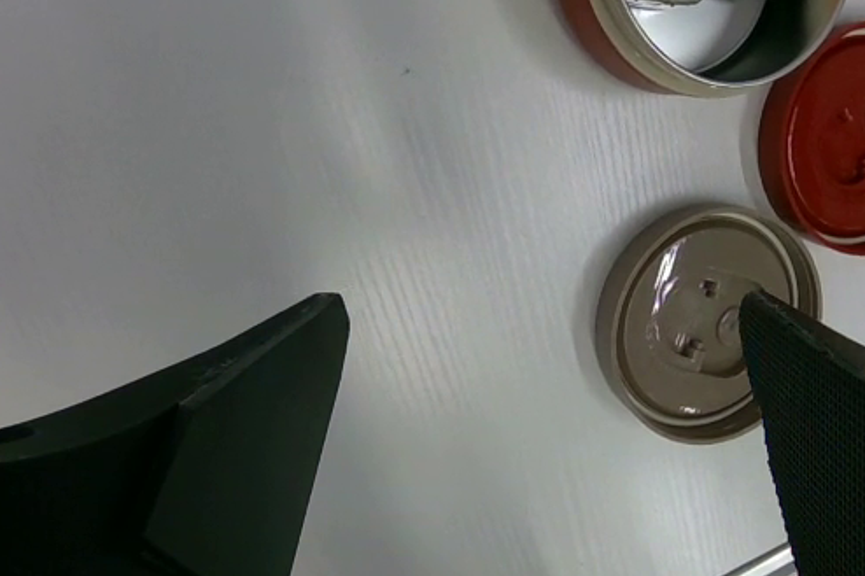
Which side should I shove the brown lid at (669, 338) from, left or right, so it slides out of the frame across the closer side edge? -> left
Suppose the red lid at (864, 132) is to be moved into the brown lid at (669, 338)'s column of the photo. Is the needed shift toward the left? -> yes
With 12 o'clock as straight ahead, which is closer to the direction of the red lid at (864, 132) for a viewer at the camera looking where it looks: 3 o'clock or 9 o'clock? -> 3 o'clock
